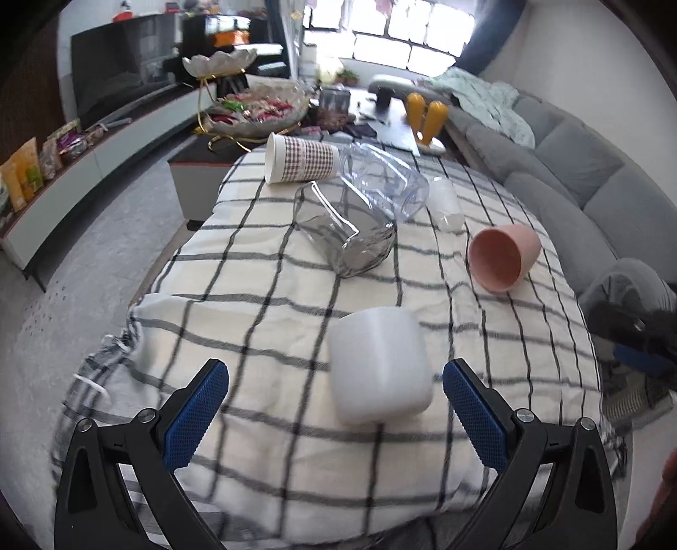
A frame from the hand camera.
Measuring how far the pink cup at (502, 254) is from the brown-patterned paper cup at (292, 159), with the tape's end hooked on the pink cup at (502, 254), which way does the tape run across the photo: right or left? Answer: left
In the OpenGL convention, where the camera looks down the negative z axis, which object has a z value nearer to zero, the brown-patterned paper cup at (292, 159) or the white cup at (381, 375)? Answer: the white cup
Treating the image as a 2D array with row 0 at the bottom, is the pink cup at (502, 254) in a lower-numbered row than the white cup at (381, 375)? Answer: no
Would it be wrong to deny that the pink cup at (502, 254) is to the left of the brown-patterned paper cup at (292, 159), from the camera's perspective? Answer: no
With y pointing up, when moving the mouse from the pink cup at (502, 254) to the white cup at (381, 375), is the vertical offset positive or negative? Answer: negative
